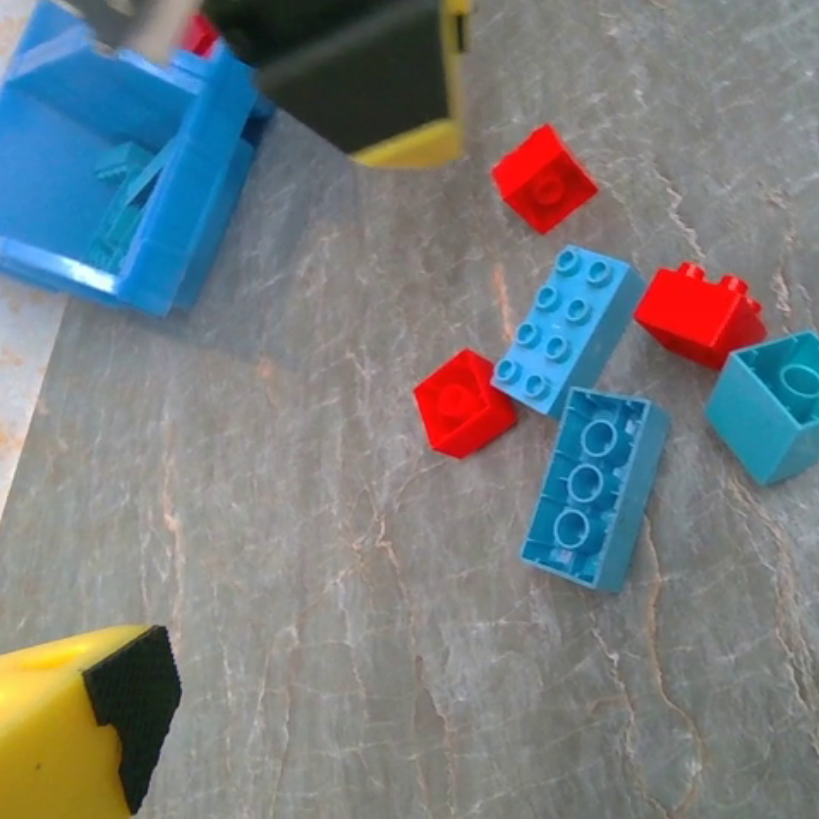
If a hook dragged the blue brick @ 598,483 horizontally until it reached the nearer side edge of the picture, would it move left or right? Right.
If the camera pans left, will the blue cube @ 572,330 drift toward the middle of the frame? No.
